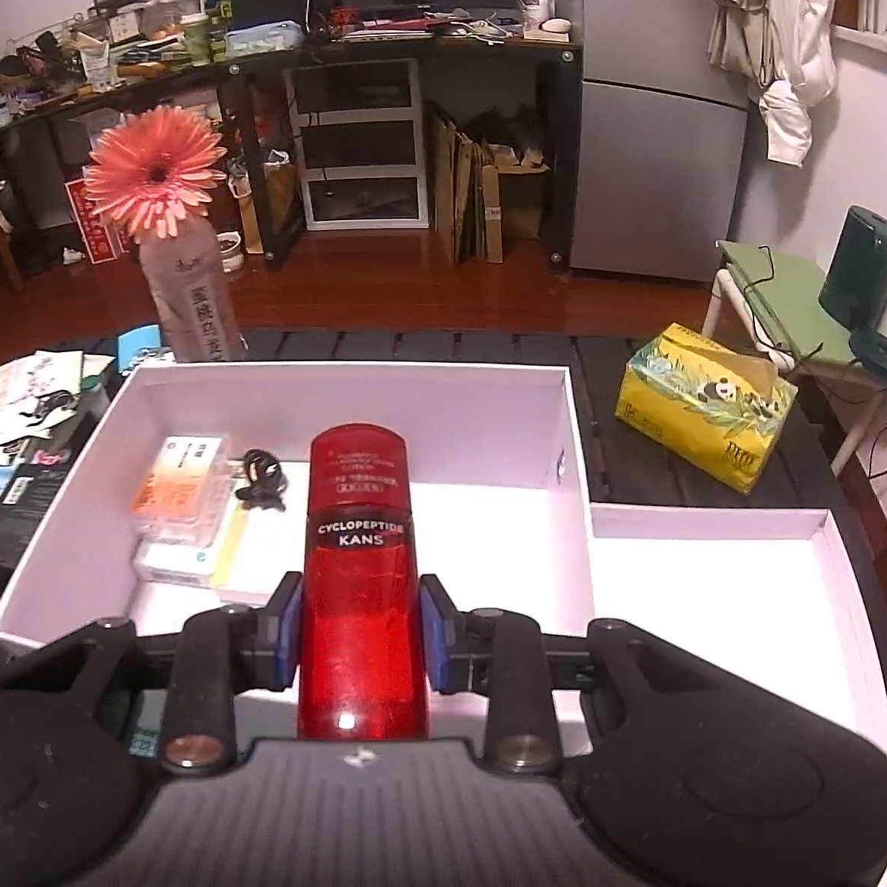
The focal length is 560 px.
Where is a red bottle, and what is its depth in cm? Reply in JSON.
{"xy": [363, 687], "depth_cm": 11.1}
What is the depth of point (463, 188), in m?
1.498
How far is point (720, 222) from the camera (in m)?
1.321
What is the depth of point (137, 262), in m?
1.978
